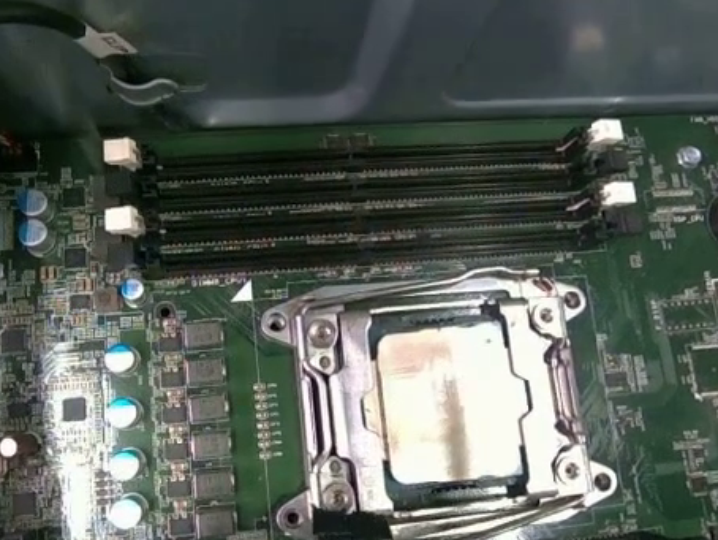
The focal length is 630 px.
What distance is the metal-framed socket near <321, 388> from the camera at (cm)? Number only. 18.1
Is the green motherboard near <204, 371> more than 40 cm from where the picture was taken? No.
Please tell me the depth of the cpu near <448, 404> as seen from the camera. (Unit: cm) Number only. 18.4
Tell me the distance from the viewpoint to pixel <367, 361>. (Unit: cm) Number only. 18.3
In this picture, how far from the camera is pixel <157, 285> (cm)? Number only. 18.4
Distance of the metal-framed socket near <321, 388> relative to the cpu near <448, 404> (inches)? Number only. 1.5
